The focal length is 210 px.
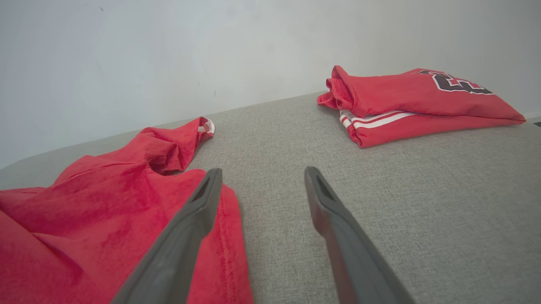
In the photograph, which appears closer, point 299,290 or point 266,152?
point 299,290

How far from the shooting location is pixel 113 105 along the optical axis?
58.8 cm

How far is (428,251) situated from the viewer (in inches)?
5.61

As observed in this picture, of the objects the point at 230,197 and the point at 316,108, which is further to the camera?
the point at 316,108

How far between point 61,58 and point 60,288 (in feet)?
2.144

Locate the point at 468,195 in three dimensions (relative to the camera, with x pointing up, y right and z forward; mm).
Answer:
(-23, 168, 170)

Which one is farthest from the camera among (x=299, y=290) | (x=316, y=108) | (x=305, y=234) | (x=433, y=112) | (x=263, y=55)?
(x=263, y=55)

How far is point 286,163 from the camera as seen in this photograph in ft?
0.785

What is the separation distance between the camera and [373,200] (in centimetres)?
18.2

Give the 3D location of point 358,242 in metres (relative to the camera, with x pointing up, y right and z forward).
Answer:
(-0.024, 0.029, 0.067)

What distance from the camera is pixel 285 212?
188 mm

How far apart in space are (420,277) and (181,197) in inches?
7.63

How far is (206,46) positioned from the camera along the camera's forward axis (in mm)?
519

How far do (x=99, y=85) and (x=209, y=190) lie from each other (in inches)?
26.76

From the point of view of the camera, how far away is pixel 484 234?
0.470ft

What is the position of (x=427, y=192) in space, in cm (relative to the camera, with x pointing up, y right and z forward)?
(-2.2, 13.8, 17.9)

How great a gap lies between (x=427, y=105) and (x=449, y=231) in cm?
16.2

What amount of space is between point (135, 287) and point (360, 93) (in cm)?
29.3

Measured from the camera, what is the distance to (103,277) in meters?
0.150

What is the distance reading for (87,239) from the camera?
0.172 metres

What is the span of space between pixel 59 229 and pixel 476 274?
13.17 inches

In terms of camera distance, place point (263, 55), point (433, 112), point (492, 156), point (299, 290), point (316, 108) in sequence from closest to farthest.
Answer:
point (299, 290) → point (492, 156) → point (433, 112) → point (316, 108) → point (263, 55)

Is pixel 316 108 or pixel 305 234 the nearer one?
pixel 305 234
